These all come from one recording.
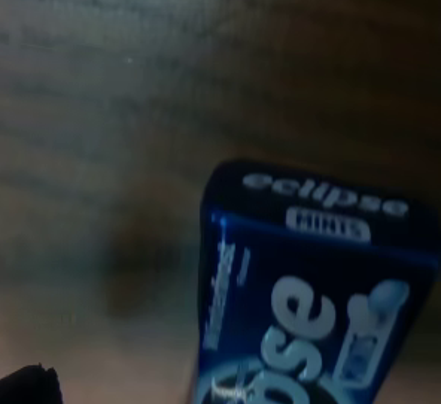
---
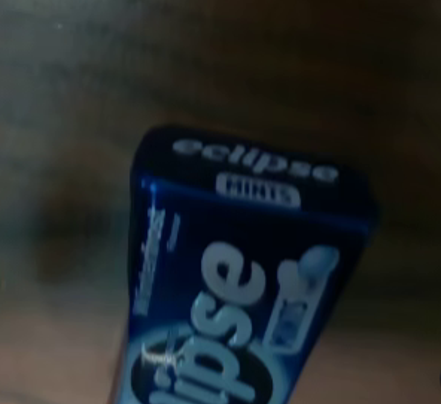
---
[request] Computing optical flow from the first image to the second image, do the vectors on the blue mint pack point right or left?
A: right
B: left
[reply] B
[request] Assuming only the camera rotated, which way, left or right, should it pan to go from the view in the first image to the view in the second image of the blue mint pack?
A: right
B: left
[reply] A
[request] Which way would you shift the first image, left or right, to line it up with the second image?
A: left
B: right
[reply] A
